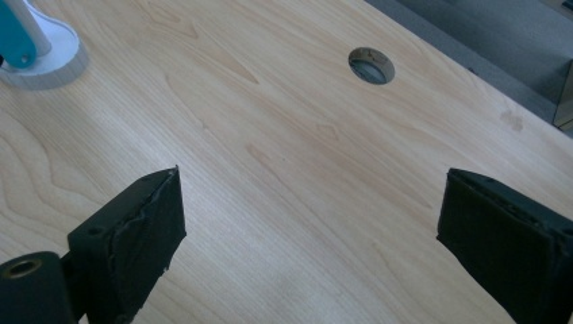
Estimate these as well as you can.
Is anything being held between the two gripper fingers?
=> No, nothing.
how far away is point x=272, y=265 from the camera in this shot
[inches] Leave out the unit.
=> 7.5
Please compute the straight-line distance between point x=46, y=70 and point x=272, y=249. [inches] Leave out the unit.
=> 7.9
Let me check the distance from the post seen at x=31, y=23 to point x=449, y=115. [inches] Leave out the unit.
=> 13.6
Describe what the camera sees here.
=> Two black gripper fingers reach in over a light wood-grain tabletop that is mostly clear. A white round base with a teal part on it sits in the upper left corner, and there is a hole through the table toward the upper right. A grey area is visible past the table's edge.
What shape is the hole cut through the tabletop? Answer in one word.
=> Round
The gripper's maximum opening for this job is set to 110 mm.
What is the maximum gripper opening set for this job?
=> 110 mm
